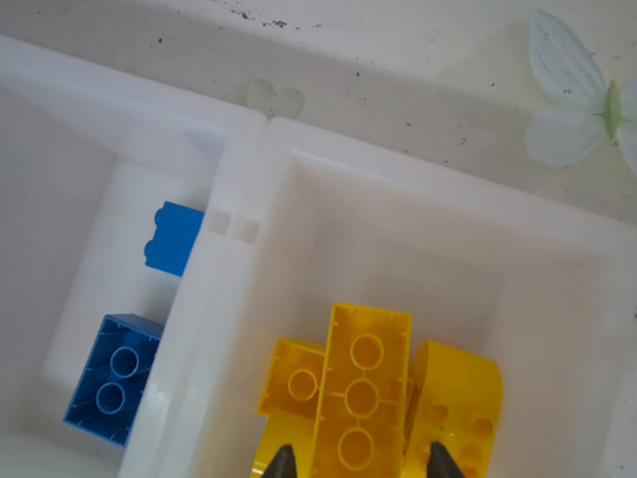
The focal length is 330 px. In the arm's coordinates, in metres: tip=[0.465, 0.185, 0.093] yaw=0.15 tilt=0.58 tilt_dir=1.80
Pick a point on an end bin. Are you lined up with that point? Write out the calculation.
End bin: pixel (461, 193)
Spot straight below the gripper: (366, 392)
Gap right in the picture ≈ 0.032 m
Gap up in the picture ≈ 0.072 m
Picture right, in the arm's axes = (cos(yaw), sin(yaw)) = (cos(0.15), sin(0.15)) = (0.989, 0.149)
Picture up, in the arm's axes = (-sin(yaw), cos(yaw)) = (-0.149, 0.989)
Move = gap right × picture right + gap up × picture up = 0.032 × (0.989, 0.149) + 0.072 × (-0.149, 0.989) = (0.021, 0.076) m
Goal = tip + move = (0.465, 0.185) + (0.021, 0.076) = (0.486, 0.261) m
Length of the move = √(0.021² + 0.076²) = 0.079 m
Lined up (within 0.02 m)? 0.079 ≥ 0.02, so no
